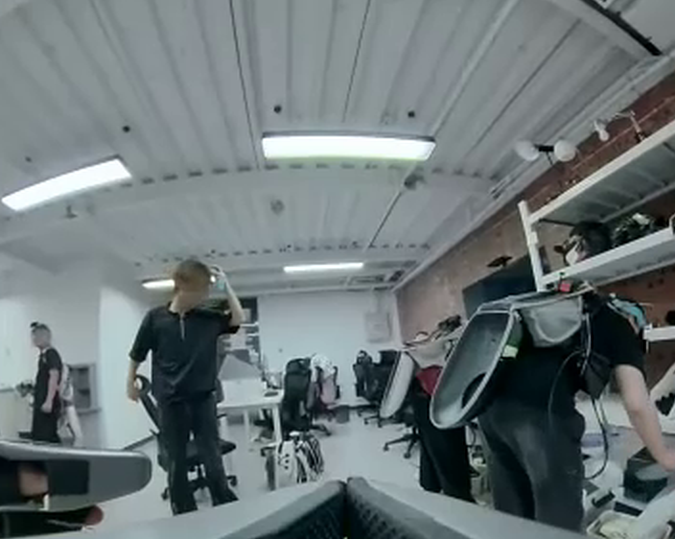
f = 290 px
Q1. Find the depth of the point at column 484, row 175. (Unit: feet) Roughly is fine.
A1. 11 ft

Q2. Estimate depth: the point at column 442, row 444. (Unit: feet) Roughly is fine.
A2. 5 ft

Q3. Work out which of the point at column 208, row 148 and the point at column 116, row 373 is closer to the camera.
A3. The point at column 208, row 148

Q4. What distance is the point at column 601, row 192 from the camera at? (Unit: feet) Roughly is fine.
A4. 5 ft

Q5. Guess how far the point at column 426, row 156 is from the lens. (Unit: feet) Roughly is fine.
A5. 8 ft

